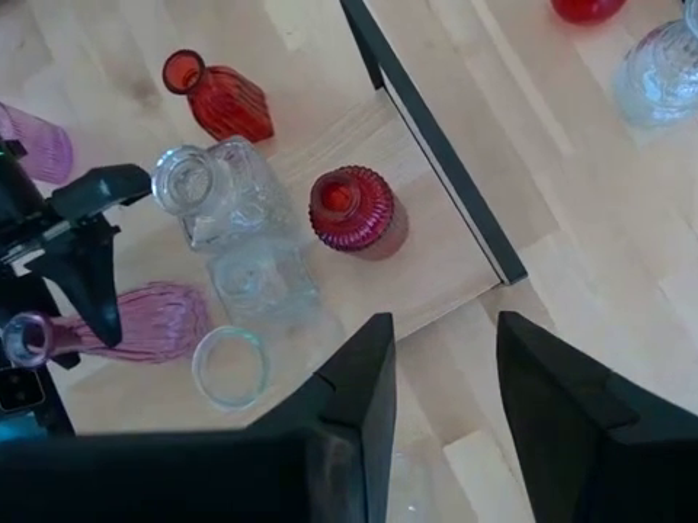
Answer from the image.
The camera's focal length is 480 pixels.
Prompt: In a left-right mirrored copy of the photo, which side of the red vase seen at [226, 96] is the pink bottle vase seen at [41, 135] on, right or left?
A: right
B: left
Response: A

Prompt: Would the right arm have the shorter reach to the pink bottle vase seen at [41, 135], if arms stood at the photo's left and right edges?
A: yes
B: no
Response: B

Prompt: Counting pixel columns from the left edge, does the red vase seen at [226, 96] come before the middle column?
A: yes
B: no
Response: A

